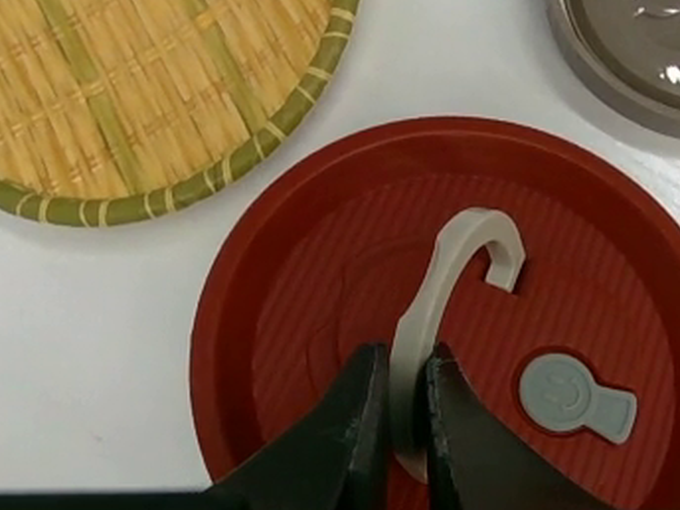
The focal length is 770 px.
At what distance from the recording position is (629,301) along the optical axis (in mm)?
161

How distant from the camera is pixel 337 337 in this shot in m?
0.163

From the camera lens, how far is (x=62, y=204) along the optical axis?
10.23 inches

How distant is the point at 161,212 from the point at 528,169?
0.423 ft

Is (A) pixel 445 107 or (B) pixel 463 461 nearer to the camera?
(B) pixel 463 461

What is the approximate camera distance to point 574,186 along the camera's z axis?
0.168m

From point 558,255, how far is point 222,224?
13.8 cm

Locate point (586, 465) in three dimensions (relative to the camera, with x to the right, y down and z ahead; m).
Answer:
(0.049, 0.042, 0.151)

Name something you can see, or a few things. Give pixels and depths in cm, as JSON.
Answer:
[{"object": "red lid", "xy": [586, 285], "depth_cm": 16.2}]

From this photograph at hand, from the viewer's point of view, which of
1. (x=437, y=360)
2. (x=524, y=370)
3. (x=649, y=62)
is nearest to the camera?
(x=437, y=360)

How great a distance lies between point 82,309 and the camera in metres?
0.277

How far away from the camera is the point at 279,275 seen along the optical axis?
169mm

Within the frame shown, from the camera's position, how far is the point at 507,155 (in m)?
0.171

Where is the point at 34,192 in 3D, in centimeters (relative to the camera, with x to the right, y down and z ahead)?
(-10.1, -2.1, 26.5)

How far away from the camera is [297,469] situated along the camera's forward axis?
8.7 centimetres

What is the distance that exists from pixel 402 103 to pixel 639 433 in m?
0.148

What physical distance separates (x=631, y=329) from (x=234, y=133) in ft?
0.487

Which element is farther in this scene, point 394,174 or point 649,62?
point 649,62
